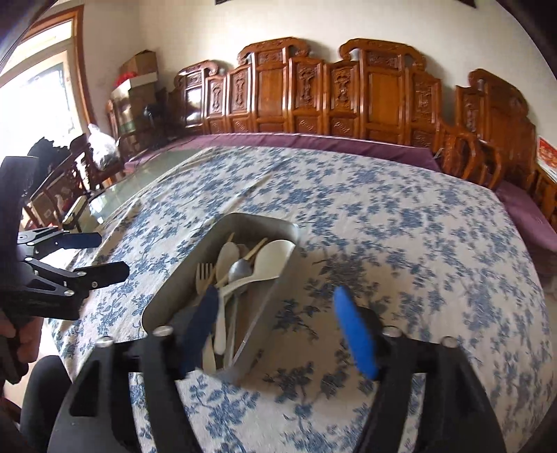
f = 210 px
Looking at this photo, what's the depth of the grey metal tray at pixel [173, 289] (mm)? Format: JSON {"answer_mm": 232}
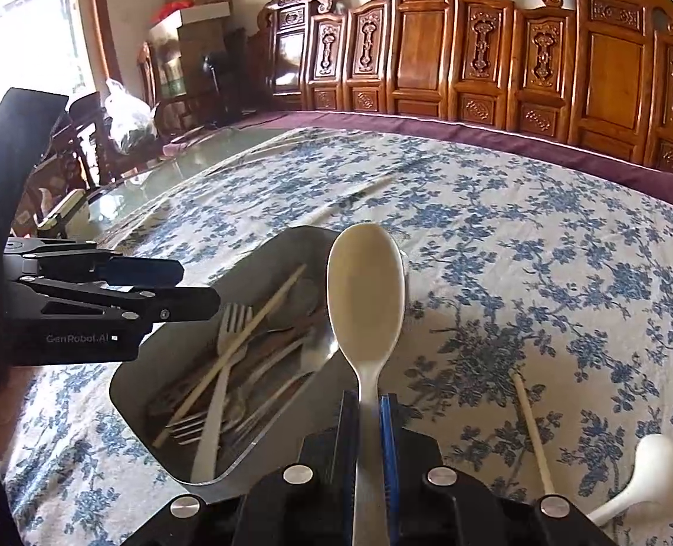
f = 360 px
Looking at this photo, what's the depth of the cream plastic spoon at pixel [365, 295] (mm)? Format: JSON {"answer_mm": 144}
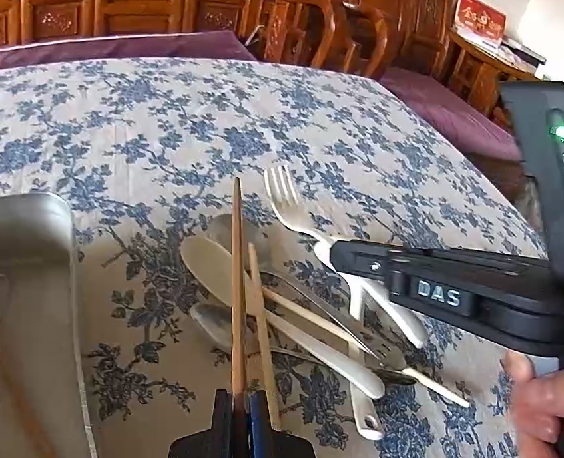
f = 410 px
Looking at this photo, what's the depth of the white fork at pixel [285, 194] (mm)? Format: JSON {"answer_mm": 361}
